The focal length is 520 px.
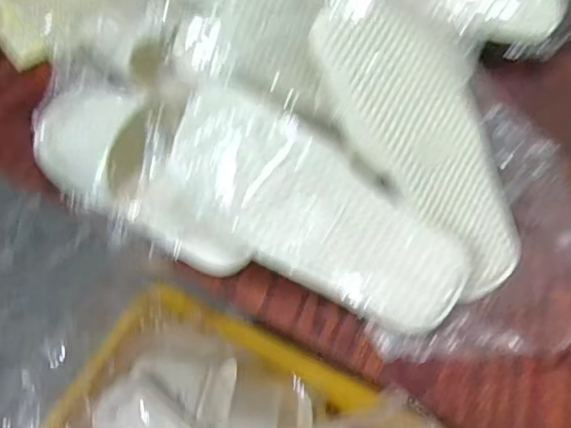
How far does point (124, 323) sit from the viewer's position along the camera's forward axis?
71.6 centimetres

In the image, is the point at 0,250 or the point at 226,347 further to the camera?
the point at 0,250

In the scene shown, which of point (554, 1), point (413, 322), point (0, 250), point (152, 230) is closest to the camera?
point (413, 322)

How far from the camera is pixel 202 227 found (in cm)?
46.2

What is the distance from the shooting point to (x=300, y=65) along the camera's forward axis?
17.79 inches

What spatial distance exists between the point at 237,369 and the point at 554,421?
0.414 meters

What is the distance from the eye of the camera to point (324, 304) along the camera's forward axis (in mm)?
451

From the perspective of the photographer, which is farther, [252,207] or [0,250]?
[0,250]

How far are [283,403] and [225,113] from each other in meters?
0.435

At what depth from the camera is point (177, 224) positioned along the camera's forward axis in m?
0.481

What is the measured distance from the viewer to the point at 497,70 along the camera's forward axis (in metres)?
0.587

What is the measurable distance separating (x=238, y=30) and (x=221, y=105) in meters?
0.068

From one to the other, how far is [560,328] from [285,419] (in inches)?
15.63

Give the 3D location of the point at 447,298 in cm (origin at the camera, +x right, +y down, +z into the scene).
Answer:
(13.6, 7.1, 42.5)

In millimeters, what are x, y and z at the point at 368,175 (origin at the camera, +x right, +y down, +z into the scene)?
(69, -32, 427)

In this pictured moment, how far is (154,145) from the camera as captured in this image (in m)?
0.485

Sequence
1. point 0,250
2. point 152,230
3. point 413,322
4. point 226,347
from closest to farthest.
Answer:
point 413,322 → point 152,230 → point 226,347 → point 0,250

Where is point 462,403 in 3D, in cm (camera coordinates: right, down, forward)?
(14.1, 15.1, 40.3)

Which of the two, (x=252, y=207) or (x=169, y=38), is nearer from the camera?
(x=252, y=207)

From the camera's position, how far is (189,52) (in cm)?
49.8

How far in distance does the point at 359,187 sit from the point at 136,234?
8.45 inches

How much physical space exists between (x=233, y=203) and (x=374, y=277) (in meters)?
0.135

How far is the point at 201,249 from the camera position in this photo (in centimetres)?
47.0
